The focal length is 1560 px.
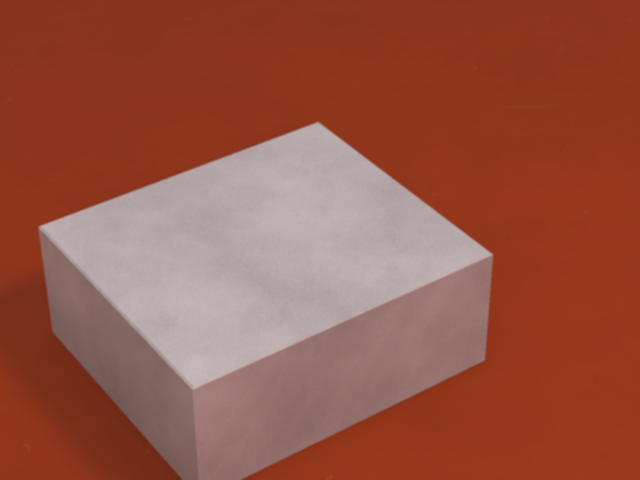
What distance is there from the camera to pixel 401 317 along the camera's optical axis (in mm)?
581

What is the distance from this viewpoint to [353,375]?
0.582 meters

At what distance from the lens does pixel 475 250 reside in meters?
0.596

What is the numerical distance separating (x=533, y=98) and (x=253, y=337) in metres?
0.291

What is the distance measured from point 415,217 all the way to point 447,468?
0.101 m

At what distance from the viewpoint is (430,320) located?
59.3 cm

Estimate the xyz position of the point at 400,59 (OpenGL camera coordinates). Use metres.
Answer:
(0.043, 0.095, -0.824)

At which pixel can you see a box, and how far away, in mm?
(265, 301), 571 mm

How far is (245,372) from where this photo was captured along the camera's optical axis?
0.545m

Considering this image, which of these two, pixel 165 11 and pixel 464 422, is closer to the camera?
pixel 464 422

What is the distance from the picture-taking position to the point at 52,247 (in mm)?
605

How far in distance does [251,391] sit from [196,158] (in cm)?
21.9

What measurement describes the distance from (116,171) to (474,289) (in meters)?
0.216

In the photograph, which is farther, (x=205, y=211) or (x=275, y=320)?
(x=205, y=211)

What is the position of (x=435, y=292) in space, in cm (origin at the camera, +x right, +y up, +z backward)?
(4.3, -2.0, -58.6)

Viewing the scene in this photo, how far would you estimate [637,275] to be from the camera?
2.206 feet

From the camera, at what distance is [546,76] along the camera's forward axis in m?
0.809

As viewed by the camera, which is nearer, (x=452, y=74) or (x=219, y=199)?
(x=219, y=199)
